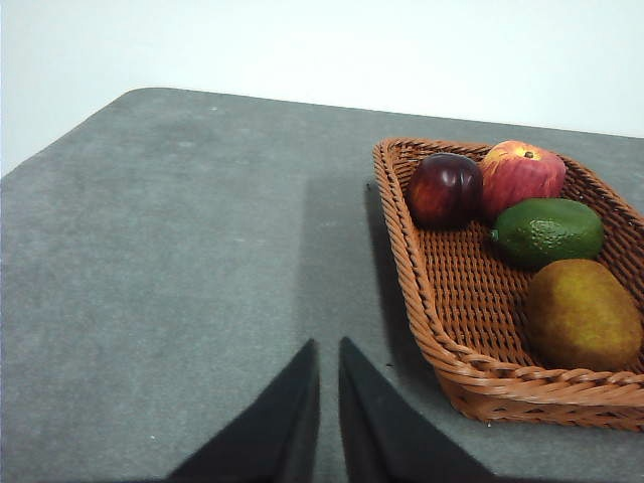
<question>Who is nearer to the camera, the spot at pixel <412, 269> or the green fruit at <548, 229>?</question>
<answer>the spot at pixel <412, 269></answer>
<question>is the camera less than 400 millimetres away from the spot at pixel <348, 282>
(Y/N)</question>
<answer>Y</answer>
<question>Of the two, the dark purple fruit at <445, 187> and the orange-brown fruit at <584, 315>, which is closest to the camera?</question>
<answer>the orange-brown fruit</answer>
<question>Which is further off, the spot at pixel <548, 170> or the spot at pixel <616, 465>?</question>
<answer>the spot at pixel <548, 170></answer>
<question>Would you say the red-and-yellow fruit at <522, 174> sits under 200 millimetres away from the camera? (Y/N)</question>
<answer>N</answer>
